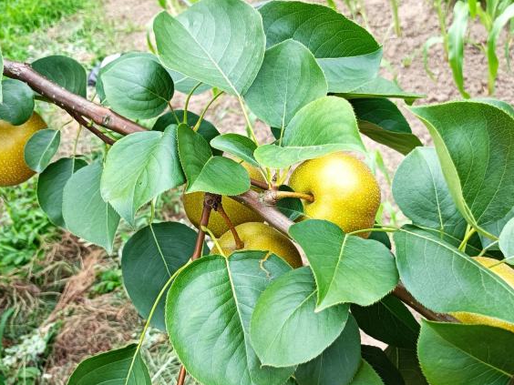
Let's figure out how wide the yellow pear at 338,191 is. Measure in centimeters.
6.3 cm

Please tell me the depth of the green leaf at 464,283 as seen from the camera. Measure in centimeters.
58.6 cm

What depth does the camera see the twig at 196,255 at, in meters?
0.697 m

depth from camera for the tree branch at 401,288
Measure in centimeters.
64.9 cm

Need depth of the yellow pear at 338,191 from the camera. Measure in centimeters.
66.8 cm

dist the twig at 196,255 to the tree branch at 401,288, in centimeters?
15.1 cm

